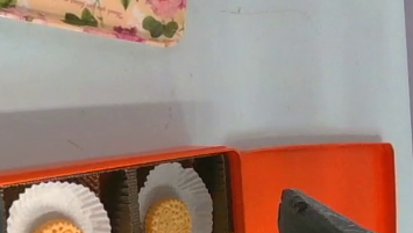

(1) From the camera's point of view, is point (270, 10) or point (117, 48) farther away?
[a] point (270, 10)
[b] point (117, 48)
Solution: [a]
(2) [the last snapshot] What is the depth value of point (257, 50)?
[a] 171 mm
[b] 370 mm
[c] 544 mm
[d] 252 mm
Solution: [c]
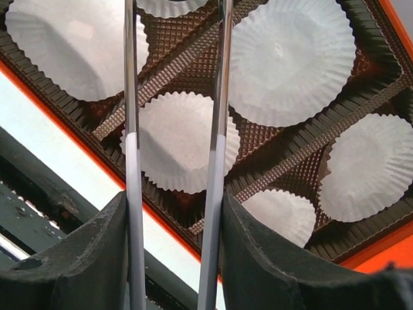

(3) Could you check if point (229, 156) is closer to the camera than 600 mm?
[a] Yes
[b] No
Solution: [a]
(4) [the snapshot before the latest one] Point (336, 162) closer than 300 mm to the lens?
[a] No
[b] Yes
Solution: [a]
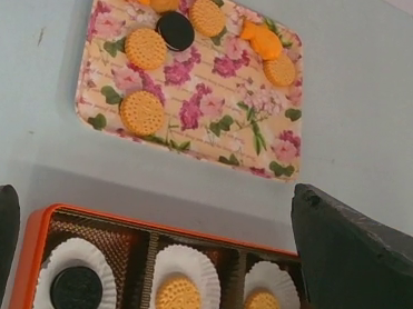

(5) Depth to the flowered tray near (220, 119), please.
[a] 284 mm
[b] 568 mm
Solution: [b]
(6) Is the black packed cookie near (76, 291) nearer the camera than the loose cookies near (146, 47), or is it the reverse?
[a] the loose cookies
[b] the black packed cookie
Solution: [b]
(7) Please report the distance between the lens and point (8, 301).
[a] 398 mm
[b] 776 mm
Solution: [a]
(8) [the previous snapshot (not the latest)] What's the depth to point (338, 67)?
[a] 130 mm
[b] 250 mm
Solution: [b]
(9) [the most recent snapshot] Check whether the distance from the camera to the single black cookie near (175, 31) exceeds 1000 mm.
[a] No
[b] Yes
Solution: [a]
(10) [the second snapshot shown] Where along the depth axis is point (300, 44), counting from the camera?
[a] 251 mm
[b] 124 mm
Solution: [a]
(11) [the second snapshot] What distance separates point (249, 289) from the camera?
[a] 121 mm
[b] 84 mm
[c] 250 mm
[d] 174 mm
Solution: [b]
